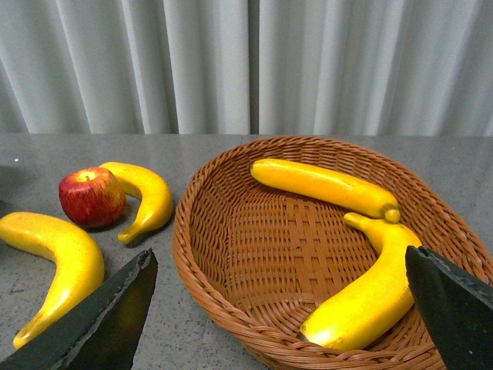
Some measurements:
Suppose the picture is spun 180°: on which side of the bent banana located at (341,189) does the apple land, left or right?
right
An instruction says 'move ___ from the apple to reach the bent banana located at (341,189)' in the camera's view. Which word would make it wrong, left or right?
left
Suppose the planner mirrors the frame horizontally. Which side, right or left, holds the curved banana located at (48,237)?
right
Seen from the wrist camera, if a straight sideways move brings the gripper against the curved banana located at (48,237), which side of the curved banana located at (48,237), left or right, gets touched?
right
